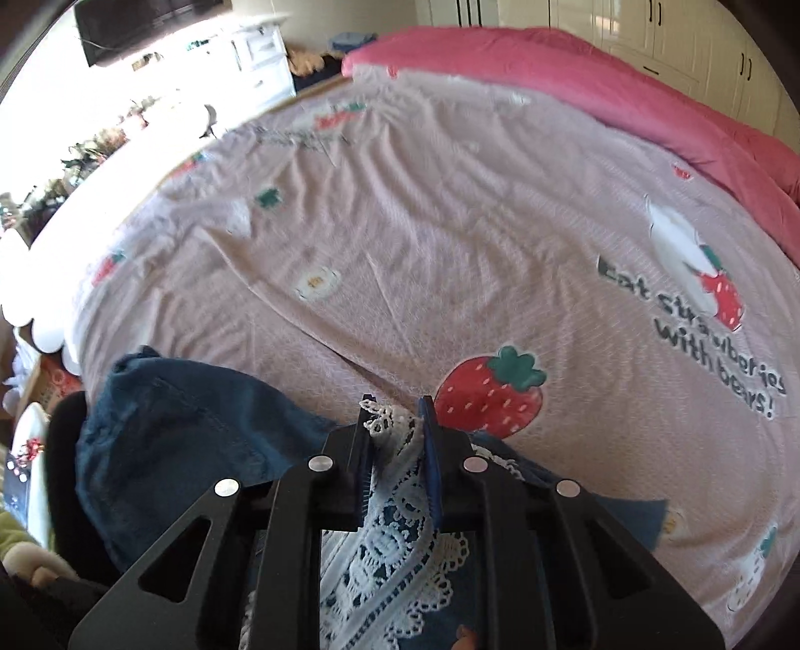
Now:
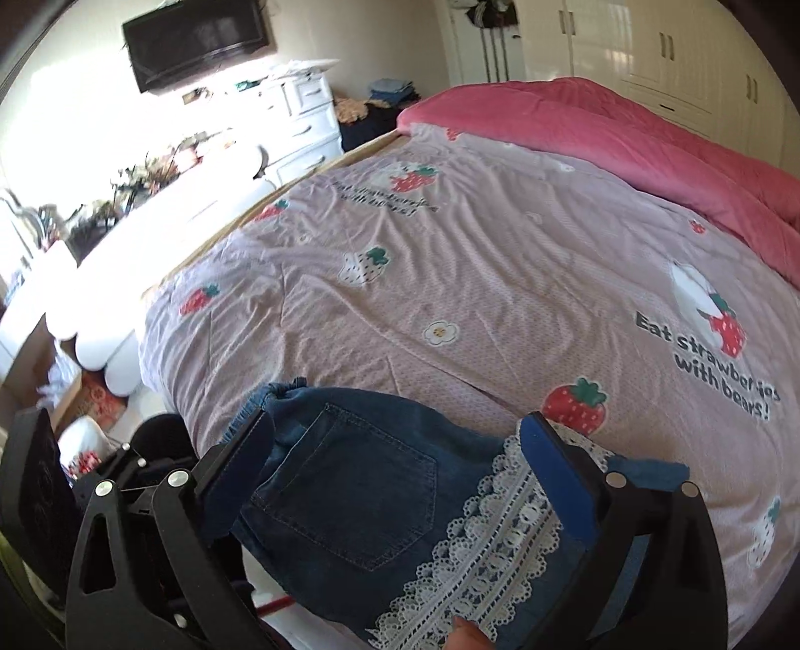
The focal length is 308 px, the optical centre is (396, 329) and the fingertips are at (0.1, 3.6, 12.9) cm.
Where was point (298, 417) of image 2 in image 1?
[134, 393]
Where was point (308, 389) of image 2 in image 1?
[145, 361]
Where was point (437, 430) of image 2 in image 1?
[274, 418]
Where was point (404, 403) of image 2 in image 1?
[237, 379]
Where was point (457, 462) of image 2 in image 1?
[289, 464]
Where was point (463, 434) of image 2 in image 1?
[309, 426]
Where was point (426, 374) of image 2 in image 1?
[285, 337]
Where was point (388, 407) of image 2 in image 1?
[220, 384]
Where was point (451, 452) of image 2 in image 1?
[283, 449]
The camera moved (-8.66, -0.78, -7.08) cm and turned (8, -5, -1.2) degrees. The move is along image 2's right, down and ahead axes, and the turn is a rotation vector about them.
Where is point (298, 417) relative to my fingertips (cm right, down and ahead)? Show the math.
Match in image 1: (134, 393)
Lens distortion: too large to triangulate
Depth ≈ 21.7 cm
Right of the camera ≈ -7.4 cm
Down from the camera ≈ 6.6 cm
From the fingertips = (right, down, depth) - fingertips = (-7.4, 6.6, 21.7) - (0.1, 3.6, 12.9) = (-7.5, 3.0, 8.8) cm
Between the fingers? no
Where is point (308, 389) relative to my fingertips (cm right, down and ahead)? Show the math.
Match in image 1: (145, 361)
Lens distortion: too large to triangulate
Depth ≈ 23.0 cm
Right of the camera ≈ -6.9 cm
Down from the camera ≈ 4.7 cm
From the fingertips = (right, down, depth) - fingertips = (-6.9, 4.7, 23.0) - (0.1, 3.6, 12.9) = (-7.0, 1.1, 10.1) cm
Between the fingers? no
